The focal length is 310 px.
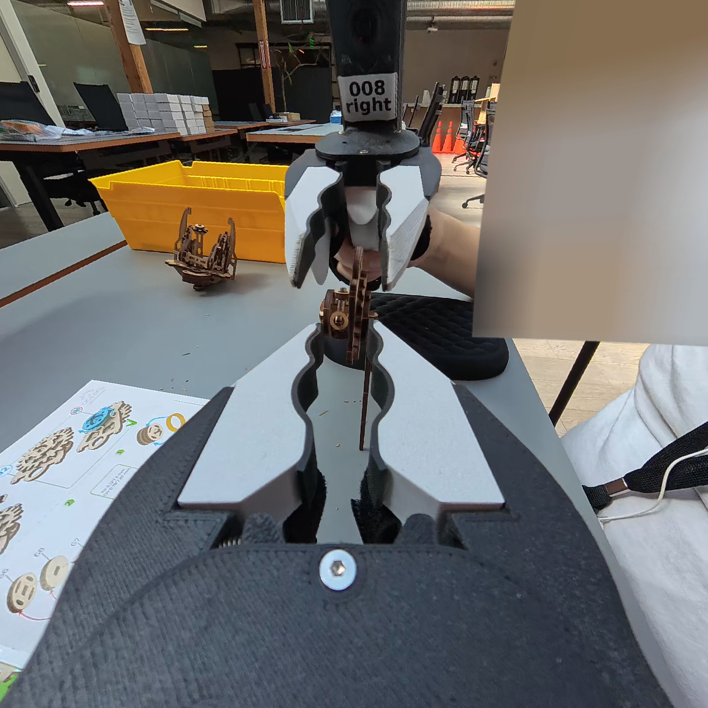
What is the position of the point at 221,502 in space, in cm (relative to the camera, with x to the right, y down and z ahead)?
(-2.7, 3.1, 6.4)

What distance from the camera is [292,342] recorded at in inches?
4.55

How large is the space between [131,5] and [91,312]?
15.639 ft

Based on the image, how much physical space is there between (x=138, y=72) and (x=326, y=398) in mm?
5076

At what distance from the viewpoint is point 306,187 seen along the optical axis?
0.185 meters

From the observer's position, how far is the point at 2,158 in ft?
5.328

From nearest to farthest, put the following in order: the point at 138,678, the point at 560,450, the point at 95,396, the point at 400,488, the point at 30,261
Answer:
the point at 138,678
the point at 400,488
the point at 560,450
the point at 95,396
the point at 30,261

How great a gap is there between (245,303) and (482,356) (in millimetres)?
275

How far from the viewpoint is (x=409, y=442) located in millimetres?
77

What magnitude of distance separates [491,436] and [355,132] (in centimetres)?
23.8

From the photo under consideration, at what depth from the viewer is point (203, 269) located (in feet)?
1.265

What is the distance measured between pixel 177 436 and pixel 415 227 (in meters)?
0.141

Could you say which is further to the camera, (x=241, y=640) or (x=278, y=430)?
(x=278, y=430)

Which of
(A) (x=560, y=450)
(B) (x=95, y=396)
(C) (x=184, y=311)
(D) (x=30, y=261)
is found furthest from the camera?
(D) (x=30, y=261)

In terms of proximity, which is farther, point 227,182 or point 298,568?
point 227,182

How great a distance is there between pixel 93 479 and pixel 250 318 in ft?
0.665

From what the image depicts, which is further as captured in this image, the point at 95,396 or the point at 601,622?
the point at 95,396

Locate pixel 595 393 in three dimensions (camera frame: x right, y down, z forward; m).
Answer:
(1.004, 0.164, 1.326)

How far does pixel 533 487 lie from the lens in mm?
67

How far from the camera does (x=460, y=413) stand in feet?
0.281

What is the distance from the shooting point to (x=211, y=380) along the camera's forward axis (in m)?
0.272

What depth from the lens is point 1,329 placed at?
0.318m

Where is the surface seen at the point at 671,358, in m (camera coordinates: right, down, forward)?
(0.247, 0.003, 0.249)
